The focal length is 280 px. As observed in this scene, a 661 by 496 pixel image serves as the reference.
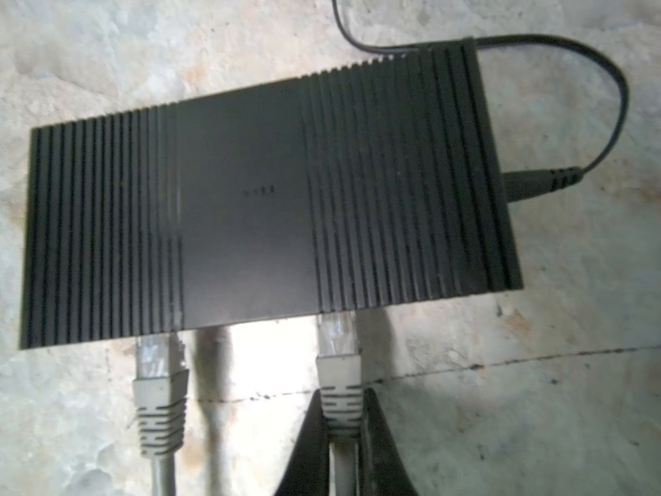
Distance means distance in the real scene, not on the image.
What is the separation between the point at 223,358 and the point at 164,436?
1.03 inches

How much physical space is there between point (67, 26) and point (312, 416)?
18.6 centimetres

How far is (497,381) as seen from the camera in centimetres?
9.2

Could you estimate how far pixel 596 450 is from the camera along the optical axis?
86 mm

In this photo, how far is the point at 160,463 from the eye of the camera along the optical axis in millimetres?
90

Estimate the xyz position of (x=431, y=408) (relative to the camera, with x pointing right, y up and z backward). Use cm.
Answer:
(3.5, -5.1, -9.4)

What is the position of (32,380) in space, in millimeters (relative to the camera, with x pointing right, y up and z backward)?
(-120, -50, -120)

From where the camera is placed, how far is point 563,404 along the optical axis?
0.089m

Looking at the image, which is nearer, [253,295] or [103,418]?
[253,295]

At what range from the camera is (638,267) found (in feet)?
0.288

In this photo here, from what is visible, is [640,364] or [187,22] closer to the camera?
[640,364]

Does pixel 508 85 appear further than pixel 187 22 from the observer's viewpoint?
No

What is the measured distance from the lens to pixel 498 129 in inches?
3.86

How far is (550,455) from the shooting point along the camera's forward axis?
0.088m

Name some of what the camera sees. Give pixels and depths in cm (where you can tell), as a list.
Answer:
- plug (336, 335): 8.3 cm
- switch (243, 205): 8.8 cm
- power lead (537, 182)

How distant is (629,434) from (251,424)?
125 mm

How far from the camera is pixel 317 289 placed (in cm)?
8.0
